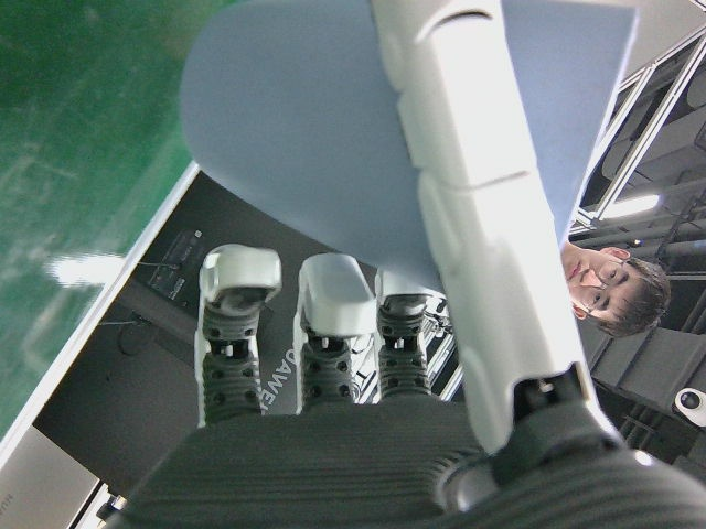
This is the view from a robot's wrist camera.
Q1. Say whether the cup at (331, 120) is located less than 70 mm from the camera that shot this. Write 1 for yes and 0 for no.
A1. 0

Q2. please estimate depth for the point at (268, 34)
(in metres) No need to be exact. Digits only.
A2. 0.12

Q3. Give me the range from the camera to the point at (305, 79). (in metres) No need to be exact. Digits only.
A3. 0.11

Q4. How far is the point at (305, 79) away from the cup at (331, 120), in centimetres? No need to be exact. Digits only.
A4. 1

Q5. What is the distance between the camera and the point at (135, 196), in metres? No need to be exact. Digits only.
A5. 0.21

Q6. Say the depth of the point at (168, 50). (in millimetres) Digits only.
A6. 167

